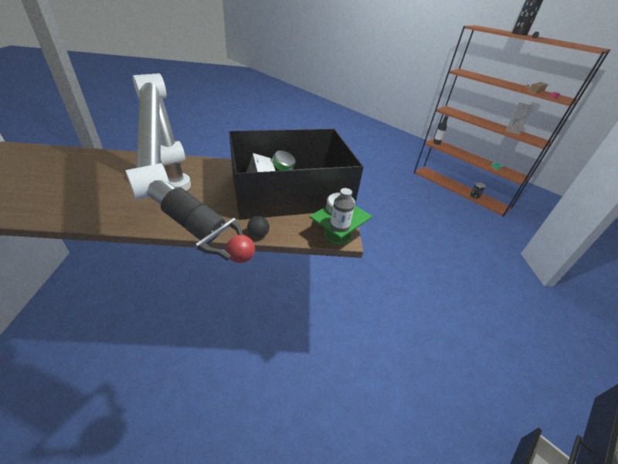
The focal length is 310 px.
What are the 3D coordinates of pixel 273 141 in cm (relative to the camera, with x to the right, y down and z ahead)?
(-13.6, -34.3, 117.4)

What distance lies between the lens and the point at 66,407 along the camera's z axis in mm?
1129

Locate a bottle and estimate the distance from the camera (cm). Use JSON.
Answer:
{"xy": [342, 211], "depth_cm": 82.8}

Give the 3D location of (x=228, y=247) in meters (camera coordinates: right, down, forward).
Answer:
(-0.175, 0.034, 0.675)

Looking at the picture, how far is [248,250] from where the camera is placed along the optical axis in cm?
67.6

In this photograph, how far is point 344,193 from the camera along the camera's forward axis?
811mm

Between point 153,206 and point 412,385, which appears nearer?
point 153,206

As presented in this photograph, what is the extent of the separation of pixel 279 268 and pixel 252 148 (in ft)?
2.485

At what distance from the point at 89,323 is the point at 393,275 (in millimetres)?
1508

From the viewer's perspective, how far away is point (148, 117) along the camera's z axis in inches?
32.66

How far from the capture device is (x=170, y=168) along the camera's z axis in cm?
104.1

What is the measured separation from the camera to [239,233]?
731 mm

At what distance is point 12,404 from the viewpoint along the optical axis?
112.1 centimetres

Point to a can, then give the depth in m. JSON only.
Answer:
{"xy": [283, 161], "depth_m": 1.119}

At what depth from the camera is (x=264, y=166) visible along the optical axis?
108.8 centimetres

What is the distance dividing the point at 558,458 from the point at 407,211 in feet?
4.935

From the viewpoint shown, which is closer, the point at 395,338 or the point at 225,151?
the point at 395,338

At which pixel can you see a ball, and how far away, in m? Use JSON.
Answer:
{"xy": [258, 226], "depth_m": 0.901}

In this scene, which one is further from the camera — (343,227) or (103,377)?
(103,377)

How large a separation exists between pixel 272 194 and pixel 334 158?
15.05 inches
